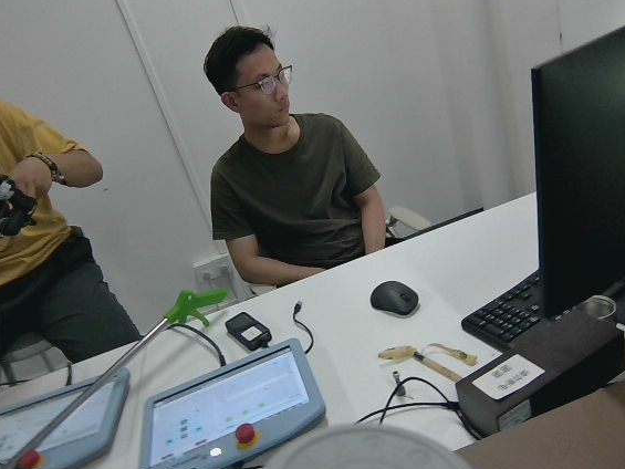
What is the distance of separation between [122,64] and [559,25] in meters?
1.643

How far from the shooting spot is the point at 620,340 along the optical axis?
683 millimetres

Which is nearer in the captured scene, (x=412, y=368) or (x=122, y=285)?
(x=412, y=368)

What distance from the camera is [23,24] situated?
1.972m

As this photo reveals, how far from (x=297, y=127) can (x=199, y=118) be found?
2.833 ft

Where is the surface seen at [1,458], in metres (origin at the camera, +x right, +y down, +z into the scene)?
(-0.547, 0.395, 0.895)

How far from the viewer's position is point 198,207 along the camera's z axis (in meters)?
2.373

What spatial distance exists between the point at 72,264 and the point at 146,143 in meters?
0.884

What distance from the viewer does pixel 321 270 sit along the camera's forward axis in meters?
1.483

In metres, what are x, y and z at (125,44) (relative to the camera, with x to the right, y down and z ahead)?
(-0.750, -0.761, 2.067)

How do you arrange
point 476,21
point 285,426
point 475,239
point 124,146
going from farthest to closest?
point 124,146 → point 476,21 → point 475,239 → point 285,426

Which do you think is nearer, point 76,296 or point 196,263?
point 76,296

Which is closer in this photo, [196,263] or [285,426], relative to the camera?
[285,426]

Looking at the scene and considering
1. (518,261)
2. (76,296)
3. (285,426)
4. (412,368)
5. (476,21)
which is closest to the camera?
(285,426)

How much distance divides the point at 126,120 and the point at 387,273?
1522 mm

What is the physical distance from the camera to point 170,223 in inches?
93.27

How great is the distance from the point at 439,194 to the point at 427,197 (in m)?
0.066

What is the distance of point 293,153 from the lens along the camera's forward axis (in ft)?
4.917

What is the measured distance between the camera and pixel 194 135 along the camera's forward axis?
7.390 feet

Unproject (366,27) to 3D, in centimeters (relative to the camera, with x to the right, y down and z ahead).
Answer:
(23.9, -91.7, 227.2)

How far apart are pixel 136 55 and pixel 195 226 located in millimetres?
770

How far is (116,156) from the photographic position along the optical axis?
2.211 m

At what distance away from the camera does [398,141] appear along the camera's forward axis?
2490mm
